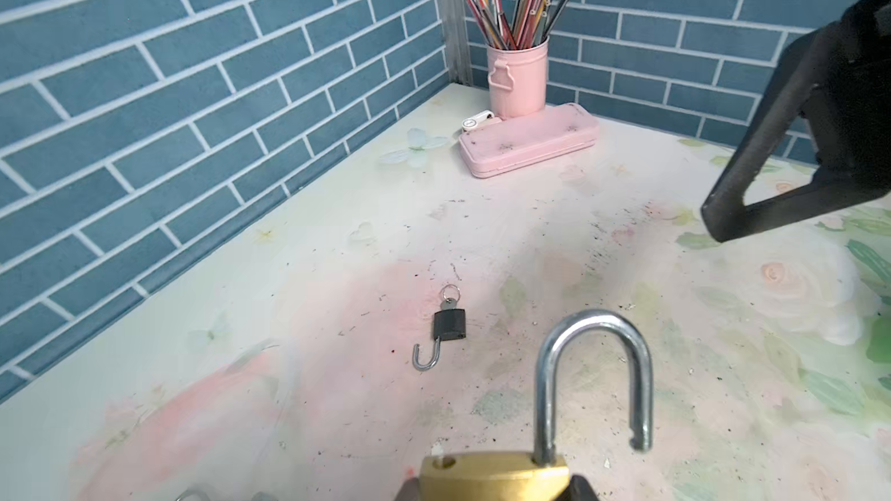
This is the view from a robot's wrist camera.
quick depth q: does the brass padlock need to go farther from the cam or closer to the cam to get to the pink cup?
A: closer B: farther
B
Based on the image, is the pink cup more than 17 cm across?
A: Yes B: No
B
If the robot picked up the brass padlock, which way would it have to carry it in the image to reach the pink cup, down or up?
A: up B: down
A
